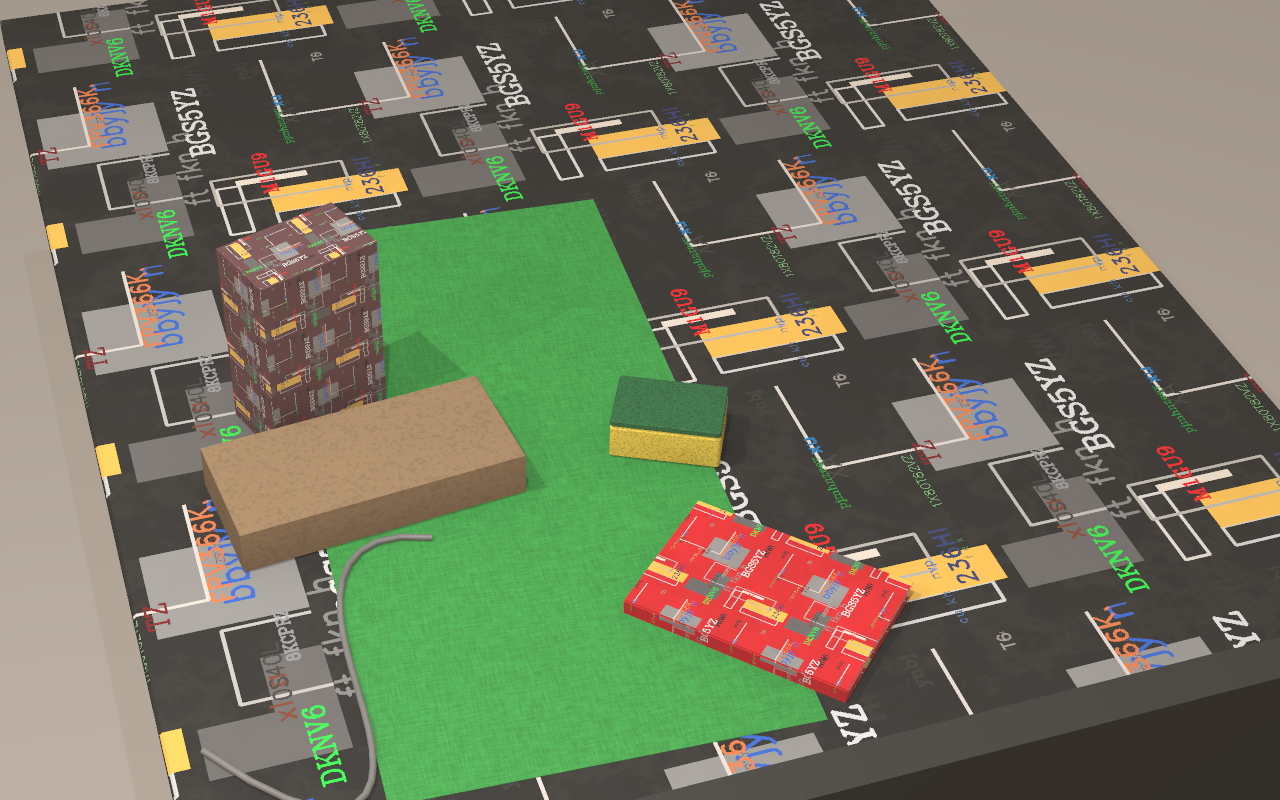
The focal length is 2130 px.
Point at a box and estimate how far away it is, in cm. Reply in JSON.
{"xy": [362, 471], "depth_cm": 156.4}
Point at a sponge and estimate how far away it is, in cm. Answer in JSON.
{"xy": [668, 421], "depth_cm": 161.9}
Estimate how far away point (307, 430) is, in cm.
159.6
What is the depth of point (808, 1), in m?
2.175
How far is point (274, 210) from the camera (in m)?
1.871
